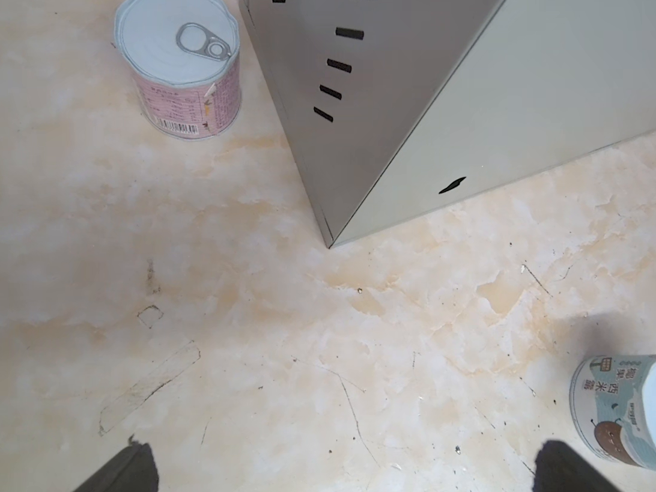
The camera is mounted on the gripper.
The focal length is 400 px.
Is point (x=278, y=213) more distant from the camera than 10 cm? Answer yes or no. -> yes
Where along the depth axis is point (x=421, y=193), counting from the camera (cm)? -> It's 24.7 cm away.
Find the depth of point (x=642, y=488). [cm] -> Maybe 30.5 cm.
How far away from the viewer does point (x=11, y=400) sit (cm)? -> Close to 24.3 cm.
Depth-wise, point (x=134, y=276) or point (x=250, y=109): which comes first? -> Point (x=134, y=276) is in front.
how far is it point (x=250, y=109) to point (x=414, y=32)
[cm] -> About 20.9 cm apart.
